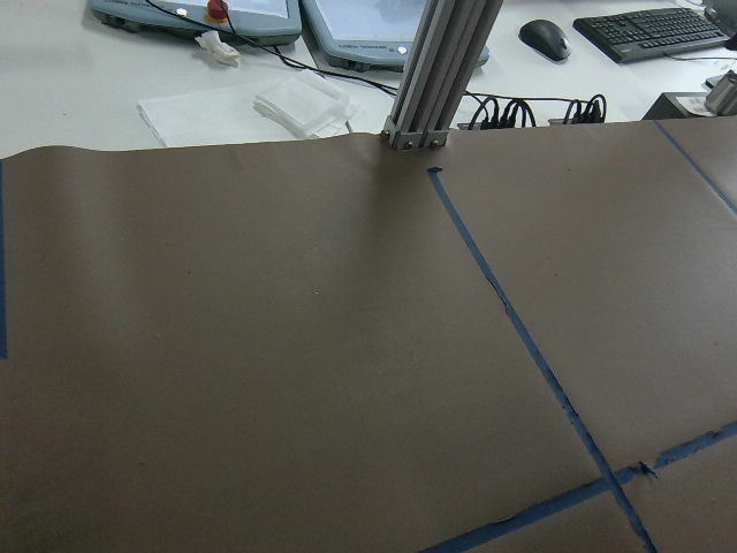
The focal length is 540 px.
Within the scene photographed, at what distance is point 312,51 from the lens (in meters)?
0.842

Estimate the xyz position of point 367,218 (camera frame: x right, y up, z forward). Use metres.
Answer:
(-0.001, 0.060, 0.520)

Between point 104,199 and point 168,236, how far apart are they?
66 mm

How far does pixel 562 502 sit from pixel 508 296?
0.607 ft

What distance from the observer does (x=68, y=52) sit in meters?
0.709

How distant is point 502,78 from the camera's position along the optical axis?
933 millimetres

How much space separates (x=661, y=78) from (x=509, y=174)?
702 millimetres

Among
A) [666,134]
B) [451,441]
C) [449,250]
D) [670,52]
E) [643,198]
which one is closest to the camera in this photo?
[451,441]

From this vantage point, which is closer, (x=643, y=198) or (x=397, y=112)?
(x=397, y=112)

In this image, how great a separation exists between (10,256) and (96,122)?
0.302 metres

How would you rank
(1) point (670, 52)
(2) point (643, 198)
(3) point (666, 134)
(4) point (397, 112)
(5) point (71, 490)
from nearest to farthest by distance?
1. (5) point (71, 490)
2. (4) point (397, 112)
3. (2) point (643, 198)
4. (3) point (666, 134)
5. (1) point (670, 52)

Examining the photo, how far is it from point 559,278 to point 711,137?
44.6cm

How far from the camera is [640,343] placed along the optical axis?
50.9 cm

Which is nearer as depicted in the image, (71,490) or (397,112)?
(71,490)

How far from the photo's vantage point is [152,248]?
442 millimetres

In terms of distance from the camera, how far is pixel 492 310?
19.29 inches

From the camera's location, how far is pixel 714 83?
1127 mm

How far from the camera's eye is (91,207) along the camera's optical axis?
45.1 centimetres

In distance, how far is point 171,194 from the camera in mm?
479

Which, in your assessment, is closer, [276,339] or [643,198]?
[276,339]

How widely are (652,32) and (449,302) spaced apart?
1.036m

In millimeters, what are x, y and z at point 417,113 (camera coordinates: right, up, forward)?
(50, 171, 552)

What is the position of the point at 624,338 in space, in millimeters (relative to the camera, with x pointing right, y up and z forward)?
(243, -56, 509)
